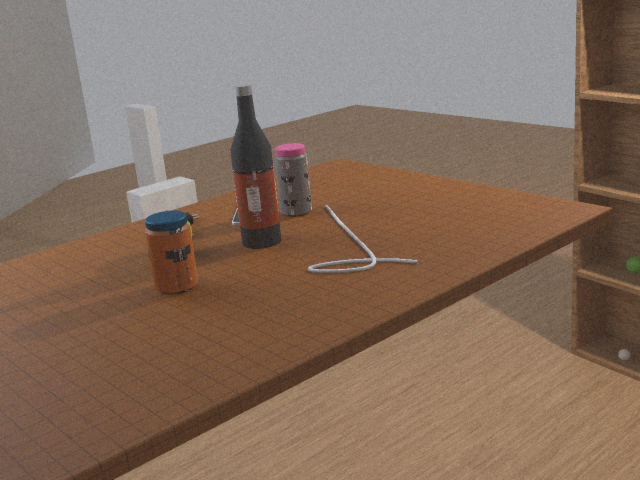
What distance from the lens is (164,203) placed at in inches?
117.19

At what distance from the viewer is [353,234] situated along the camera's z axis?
5.095 feet

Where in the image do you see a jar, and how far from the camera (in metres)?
[293, 179], 1.675 metres

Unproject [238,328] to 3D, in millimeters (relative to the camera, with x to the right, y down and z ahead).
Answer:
(-122, 132, 1223)

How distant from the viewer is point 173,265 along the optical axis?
53.06 inches

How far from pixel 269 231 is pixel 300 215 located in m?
0.180

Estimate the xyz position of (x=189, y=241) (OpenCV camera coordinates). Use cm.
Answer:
(-21.6, 0.2, 136.0)

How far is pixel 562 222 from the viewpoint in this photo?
5.021 ft

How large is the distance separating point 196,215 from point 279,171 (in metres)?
0.209

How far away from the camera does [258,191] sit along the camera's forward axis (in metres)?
1.507

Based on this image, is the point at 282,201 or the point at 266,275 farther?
the point at 282,201

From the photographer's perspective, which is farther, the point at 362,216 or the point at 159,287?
the point at 362,216

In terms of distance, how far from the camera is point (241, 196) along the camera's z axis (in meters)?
1.518

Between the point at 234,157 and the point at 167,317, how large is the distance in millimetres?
356

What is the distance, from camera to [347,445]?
2.537 metres

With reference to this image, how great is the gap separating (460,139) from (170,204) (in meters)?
3.609

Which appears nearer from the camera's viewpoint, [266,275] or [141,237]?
[266,275]

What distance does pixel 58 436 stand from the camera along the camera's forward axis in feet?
3.229
